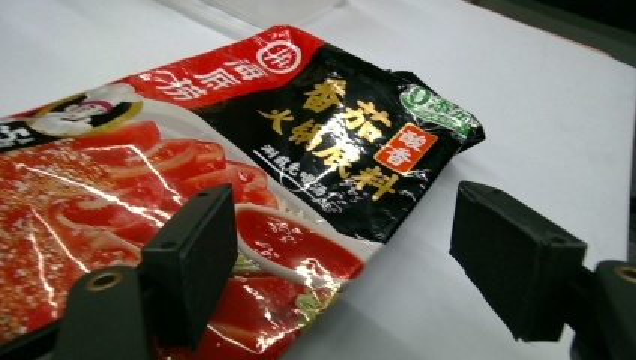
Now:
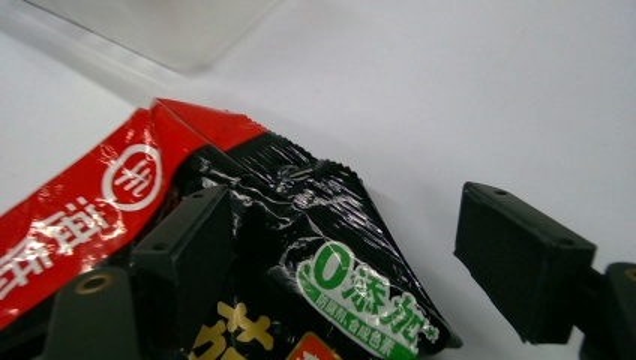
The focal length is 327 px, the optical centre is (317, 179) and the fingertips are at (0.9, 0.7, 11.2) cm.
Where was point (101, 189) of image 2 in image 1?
[257, 59]
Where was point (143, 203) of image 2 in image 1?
[287, 70]
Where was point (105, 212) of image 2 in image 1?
[264, 69]
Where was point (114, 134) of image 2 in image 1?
[261, 34]
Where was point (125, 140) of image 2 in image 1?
[271, 37]
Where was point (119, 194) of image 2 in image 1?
[268, 64]
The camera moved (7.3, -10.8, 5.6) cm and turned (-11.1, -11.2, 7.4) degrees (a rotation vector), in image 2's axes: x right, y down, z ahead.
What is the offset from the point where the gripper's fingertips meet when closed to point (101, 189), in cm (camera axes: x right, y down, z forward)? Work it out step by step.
In image 1: (257, 59)
Lens distortion: small
Corrected for the turn = (257, 59) rotated by (11.1, 11.2, -7.4) degrees = (299, -10)
Parallax in y = -10 - 189 = -199 px
Pixels from centre = -10 - 179 = -189 px
Depth = (focal length · move down - pixels from centre · move ahead) / parallax = (327 · (-10.8) - (-189) · 5.6) / (-199) = (-3531.6 - (-1058.4)) / (-199) = -2473.2 / (-199) = 12.4 cm
Right of the camera = (x - centre x) · depth / focal length = (101 - 317) · 12.4 / 327 = -8.2 cm
Down from the camera = (y - centre y) · depth / focal length = (189 - 179) · 12.4 / 327 = 0.4 cm
From the fingertips = (right, down, depth) - fingertips = (-8.2, 0.4, 12.4) - (0.9, 0.7, 11.2) = (-9.1, -0.3, 1.2) cm
If I closed now, would that point be between the fingertips? no
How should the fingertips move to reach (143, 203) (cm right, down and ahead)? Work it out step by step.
In image 1: (287, 70)
Lens distortion: small
Corrected for the turn = (287, 70) rotated by (11.1, 11.2, -7.4) degrees = (332, -5)
Parallax in y = -5 - 203 = -208 px
Pixels from centre = -5 - 179 = -184 px
Depth = (focal length · move down - pixels from centre · move ahead) / parallax = (327 · (-10.8) - (-184) · 5.6) / (-208) = (-3531.6 - (-1030.4)) / (-208) = -2501.2 / (-208) = 12.0 cm
Right of the camera = (x - centre x) · depth / focal length = (143 - 317) · 12.0 / 327 = -6.4 cm
Down from the camera = (y - centre y) · depth / focal length = (203 - 179) · 12.0 / 327 = 0.9 cm
From the fingertips = (right, down, depth) - fingertips = (-6.4, 0.9, 12.0) - (0.9, 0.7, 11.2) = (-7.3, 0.2, 0.8) cm
If I closed now, would that point be between the fingertips? no
